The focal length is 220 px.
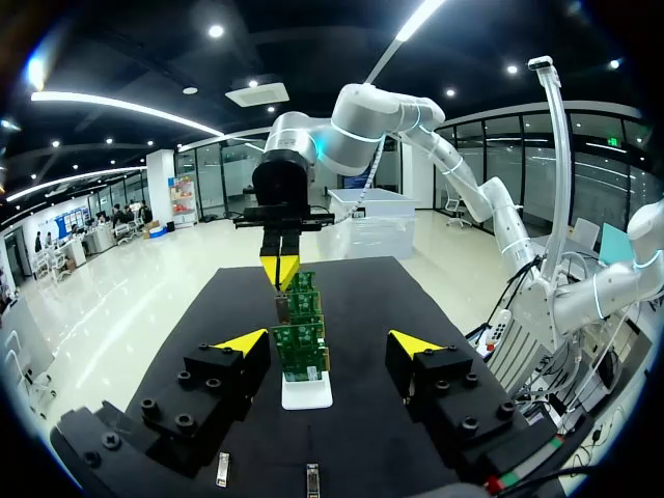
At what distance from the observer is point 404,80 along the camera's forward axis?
101.44 inches

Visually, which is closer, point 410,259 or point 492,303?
point 492,303

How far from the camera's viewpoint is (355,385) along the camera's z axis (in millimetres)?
317

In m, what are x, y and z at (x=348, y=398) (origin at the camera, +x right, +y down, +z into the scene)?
(0.022, 0.233, 0.292)

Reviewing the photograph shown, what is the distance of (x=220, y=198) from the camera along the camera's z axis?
504.5cm

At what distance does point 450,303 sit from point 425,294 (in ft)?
4.826

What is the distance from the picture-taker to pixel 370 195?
9.212 feet

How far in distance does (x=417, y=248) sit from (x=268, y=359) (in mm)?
3263

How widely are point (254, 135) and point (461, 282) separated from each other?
222.50 inches

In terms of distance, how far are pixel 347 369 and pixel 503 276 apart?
2.717 m

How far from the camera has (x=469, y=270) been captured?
233.2 cm

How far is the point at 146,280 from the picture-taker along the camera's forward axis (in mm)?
2233

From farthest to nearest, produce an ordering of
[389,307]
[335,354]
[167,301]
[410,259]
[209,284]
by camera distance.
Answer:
1. [410,259]
2. [167,301]
3. [209,284]
4. [389,307]
5. [335,354]

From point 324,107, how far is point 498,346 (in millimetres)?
4995

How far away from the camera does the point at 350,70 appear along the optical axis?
94.46 inches

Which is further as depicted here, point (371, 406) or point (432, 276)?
point (432, 276)

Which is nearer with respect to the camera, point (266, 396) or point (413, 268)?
point (266, 396)

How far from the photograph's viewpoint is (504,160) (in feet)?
10.048

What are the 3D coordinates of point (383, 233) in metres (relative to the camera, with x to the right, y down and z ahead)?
(0.579, -0.219, 2.528)

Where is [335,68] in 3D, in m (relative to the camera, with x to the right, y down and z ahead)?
(0.021, -2.694, 2.368)

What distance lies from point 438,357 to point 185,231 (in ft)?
19.339

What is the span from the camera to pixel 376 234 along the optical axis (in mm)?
2512

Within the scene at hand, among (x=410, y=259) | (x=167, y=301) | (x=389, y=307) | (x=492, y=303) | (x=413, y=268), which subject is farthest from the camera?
(x=410, y=259)
